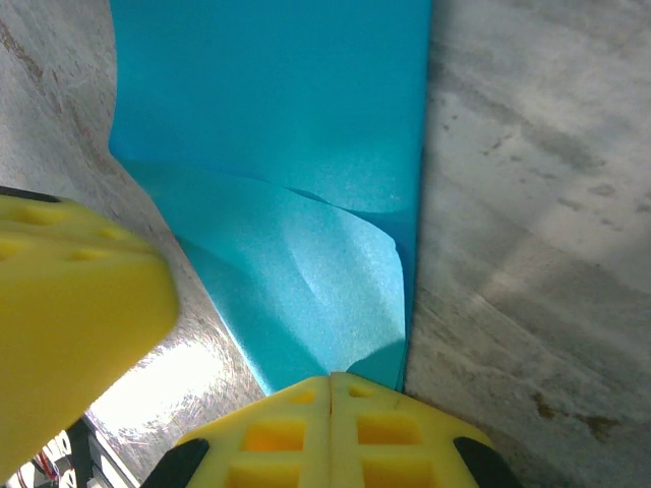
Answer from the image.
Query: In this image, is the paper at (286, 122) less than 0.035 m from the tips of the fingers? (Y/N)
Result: N
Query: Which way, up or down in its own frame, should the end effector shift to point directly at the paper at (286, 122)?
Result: up
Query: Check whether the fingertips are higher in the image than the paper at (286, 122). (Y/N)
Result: N
